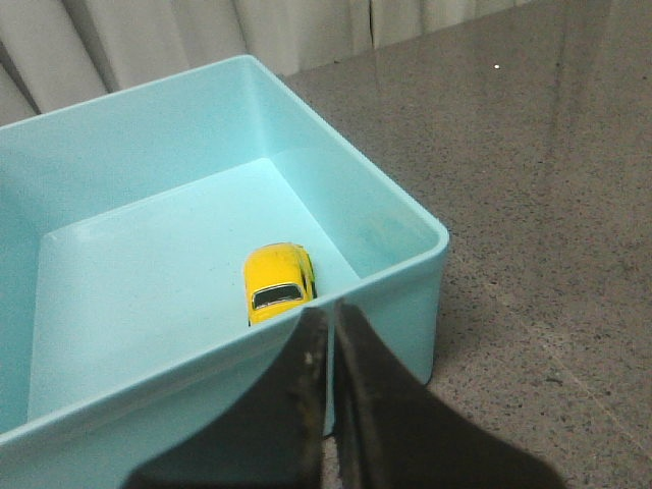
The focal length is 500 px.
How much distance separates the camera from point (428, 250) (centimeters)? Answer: Close to 23.1 cm.
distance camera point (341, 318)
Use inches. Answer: Estimated at 4.1 in.
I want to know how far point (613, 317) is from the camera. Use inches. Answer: 11.6 in, roughly.
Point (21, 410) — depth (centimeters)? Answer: Maybe 29.8 cm.
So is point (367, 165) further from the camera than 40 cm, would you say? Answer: no
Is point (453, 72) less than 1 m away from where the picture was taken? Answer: yes
